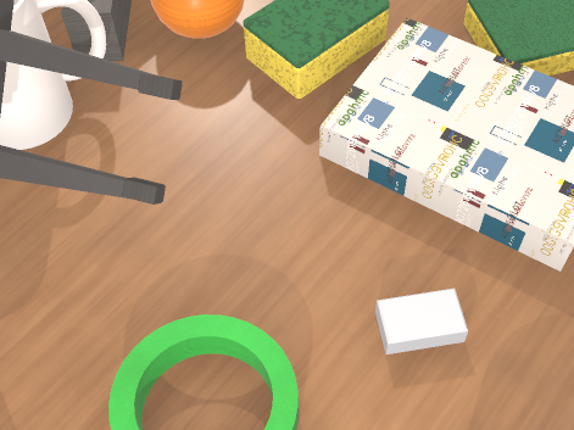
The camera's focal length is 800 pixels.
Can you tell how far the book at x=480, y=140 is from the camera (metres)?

0.529

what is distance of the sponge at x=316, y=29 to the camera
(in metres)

0.580

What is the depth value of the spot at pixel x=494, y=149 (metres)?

0.524

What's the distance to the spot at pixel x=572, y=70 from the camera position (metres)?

0.602

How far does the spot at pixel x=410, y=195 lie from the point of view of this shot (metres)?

0.538

